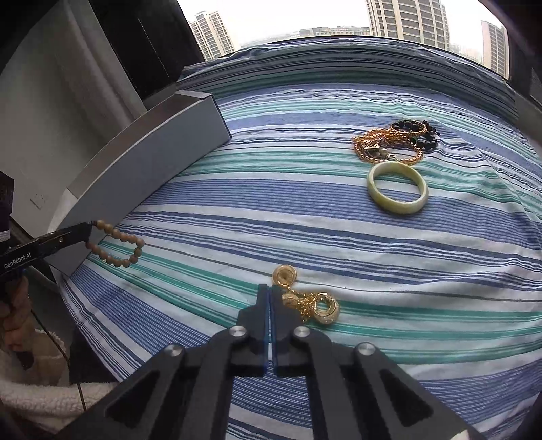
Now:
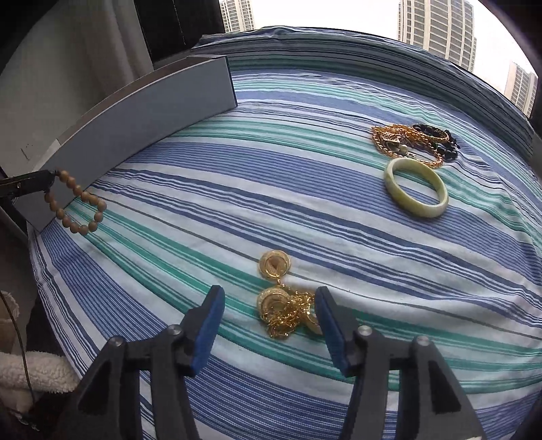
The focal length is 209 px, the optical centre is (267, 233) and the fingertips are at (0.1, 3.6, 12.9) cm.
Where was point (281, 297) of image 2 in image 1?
[293, 300]
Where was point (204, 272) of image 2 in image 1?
[232, 291]
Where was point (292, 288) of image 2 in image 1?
[300, 292]
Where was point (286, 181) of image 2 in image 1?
[285, 205]
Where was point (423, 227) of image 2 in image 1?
[406, 223]
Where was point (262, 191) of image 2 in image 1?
[267, 217]
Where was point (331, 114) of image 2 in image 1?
[316, 131]
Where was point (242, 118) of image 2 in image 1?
[238, 150]
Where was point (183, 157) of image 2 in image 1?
[194, 196]
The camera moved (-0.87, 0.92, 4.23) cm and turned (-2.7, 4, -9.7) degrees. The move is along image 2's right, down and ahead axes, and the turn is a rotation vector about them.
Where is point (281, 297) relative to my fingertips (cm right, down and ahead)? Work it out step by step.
Same point in image 1: (293, 300)
Lens distortion: small
Corrected for the turn = (293, 300) rotated by (2.7, -4, 9.7) degrees = (267, 291)
Shift in x = 267 - 281 = -14 px
Pixels from centre = 267 - 267 = 0 px
Depth = (focal length * move right - pixels from centre * move ahead) / shift = (209 * (-0.87) - 0 * 4.23) / (-14) = (-181.83 - 0) / (-14) = -181.83 / (-14) = 13.0 cm
Right of the camera = (x - centre x) * depth / focal length = (281 - 267) * 13.0 / 209 = 0.9 cm
Down from the camera = (y - centre y) * depth / focal length = (297 - 233) * 13.0 / 209 = 4.0 cm
Offset = (right, down, depth) - fingertips = (0.9, 4.0, 13.0) - (0.1, 3.6, 12.9) = (0.8, 0.4, 0.1) cm
Would closing now pinch that exact spot? yes
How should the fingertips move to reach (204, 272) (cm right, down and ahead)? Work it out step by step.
Same point in image 1: (232, 291)
Lens distortion: small
Corrected for the turn = (232, 291) rotated by (2.7, -4, 9.7) degrees = (209, 273)
Shift in x = 209 - 204 = 5 px, too small to triangulate
Depth by eye: about 15.2 cm
Right of the camera: about -4.8 cm
Down from the camera: about 3.0 cm
Offset = (right, down, depth) - fingertips = (-4.8, 3.0, 15.2) - (0.1, 3.6, 12.9) = (-4.9, -0.6, 2.3) cm
Would closing now pinch that exact spot? no
